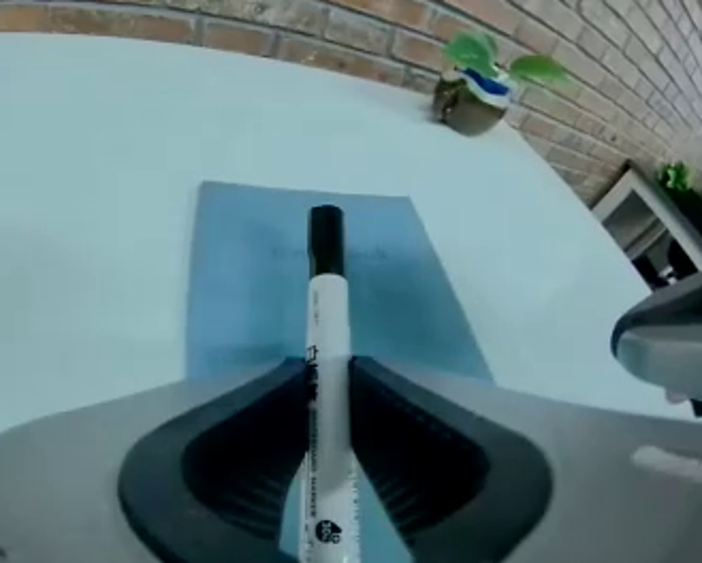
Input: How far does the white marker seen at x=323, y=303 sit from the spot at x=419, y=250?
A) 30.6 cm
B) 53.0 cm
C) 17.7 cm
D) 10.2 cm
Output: D
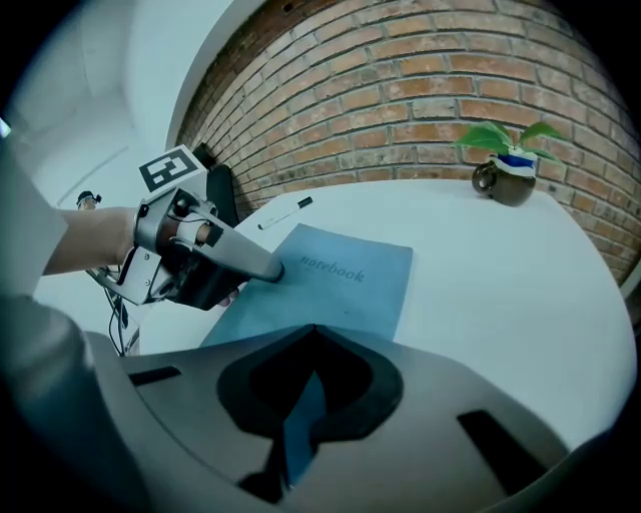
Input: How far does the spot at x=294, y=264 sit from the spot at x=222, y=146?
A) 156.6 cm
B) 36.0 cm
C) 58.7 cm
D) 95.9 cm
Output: D
